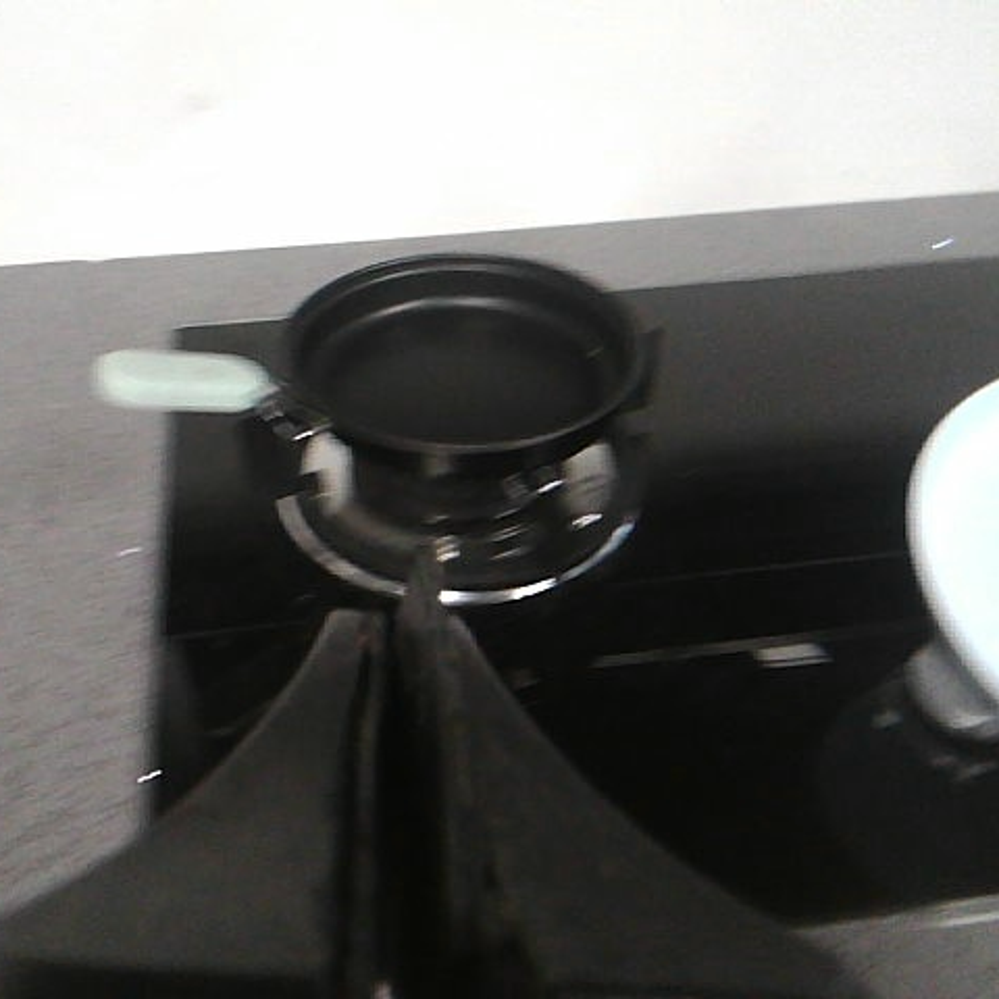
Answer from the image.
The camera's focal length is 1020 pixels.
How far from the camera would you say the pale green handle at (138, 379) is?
15.2 inches
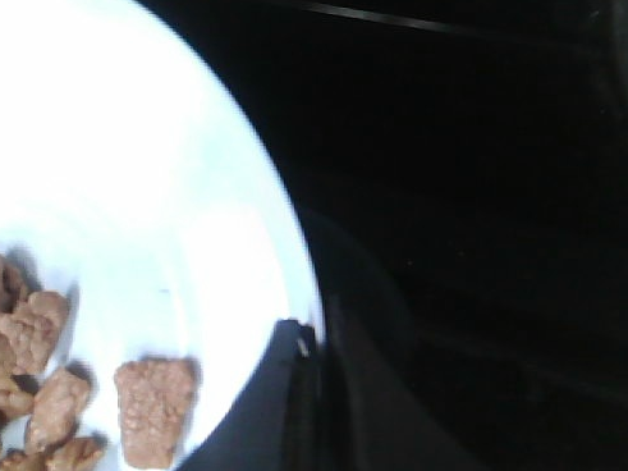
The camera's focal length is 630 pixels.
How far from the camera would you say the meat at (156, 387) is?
5.7 inches
